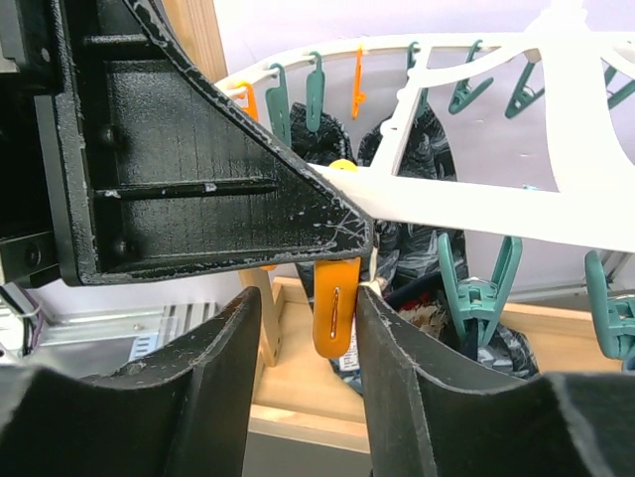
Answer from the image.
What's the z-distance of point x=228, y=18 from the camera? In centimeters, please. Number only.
39.8

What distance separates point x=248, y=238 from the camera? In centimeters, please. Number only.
11.3

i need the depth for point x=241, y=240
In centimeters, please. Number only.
11.3

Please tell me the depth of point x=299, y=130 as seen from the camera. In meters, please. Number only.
0.432

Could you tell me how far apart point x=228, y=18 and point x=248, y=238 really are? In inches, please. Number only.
14.7

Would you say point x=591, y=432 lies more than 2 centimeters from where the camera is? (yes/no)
Yes

